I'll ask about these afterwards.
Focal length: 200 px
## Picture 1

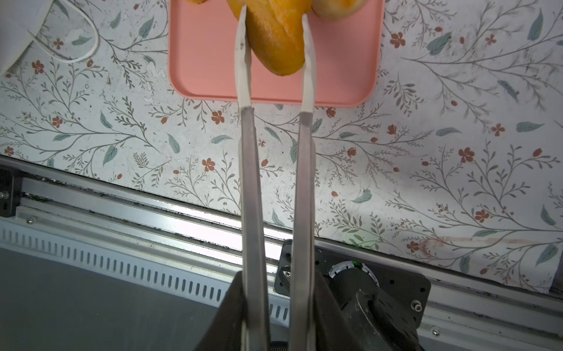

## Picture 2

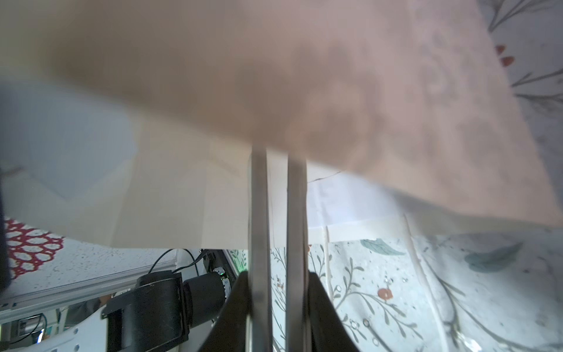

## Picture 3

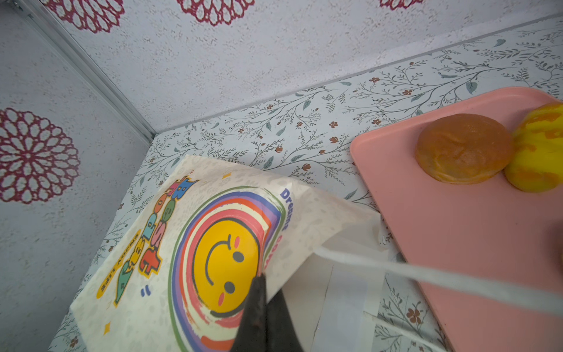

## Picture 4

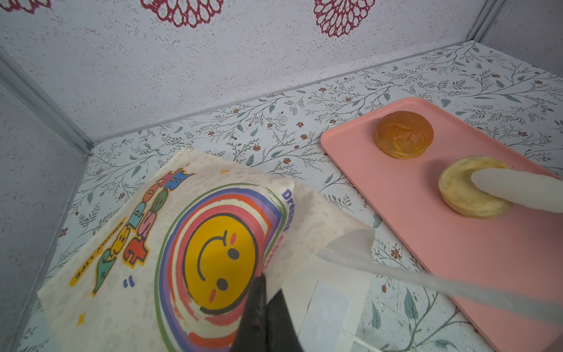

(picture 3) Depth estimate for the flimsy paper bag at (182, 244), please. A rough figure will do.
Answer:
Maybe 6 in.
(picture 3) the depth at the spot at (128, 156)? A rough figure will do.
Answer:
About 23 in from the camera.
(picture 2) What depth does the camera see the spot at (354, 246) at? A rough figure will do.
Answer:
Approximately 6 in.
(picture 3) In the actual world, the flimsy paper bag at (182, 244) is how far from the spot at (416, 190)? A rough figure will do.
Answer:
My estimate is 12 in.
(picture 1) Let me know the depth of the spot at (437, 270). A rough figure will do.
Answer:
That's 10 in.
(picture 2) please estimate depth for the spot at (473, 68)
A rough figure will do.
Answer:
Close to 4 in.
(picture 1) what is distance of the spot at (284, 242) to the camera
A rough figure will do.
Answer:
Depth: 11 in.
